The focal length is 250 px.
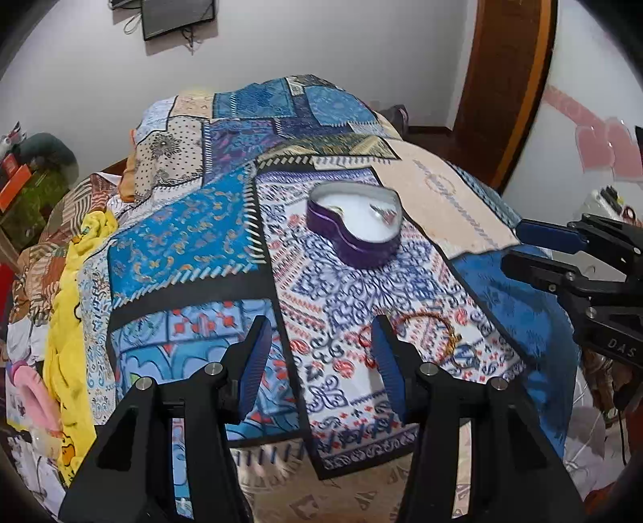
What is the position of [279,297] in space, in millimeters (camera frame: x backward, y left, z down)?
(-212, 37, 33)

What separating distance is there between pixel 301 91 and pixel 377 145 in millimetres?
475

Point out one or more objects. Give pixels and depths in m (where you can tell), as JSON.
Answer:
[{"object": "yellow blanket", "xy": [72, 290]}, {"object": "wooden door", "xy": [506, 81]}, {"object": "purple heart-shaped box", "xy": [354, 237], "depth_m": 0.204}, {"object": "patchwork bedspread", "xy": [193, 229], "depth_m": 0.262}]

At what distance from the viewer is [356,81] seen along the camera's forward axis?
1354mm

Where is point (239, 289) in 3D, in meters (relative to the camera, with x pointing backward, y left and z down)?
(-0.204, 0.071, 0.026)

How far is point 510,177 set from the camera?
37.42 inches

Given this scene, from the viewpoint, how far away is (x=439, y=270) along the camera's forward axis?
0.712 feet

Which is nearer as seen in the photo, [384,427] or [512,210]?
[384,427]

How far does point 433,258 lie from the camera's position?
0.227 meters

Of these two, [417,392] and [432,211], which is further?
[432,211]

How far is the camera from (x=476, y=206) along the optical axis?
0.318 metres

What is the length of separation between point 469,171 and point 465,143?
0.925ft

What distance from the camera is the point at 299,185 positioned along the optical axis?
0.303 metres

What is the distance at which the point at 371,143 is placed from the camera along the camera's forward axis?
1.300 feet

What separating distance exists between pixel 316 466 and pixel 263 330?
0.104 meters

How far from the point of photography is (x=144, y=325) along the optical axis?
0.169m

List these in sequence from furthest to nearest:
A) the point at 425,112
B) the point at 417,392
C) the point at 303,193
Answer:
the point at 425,112 > the point at 303,193 > the point at 417,392

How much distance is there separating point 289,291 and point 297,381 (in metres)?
0.081
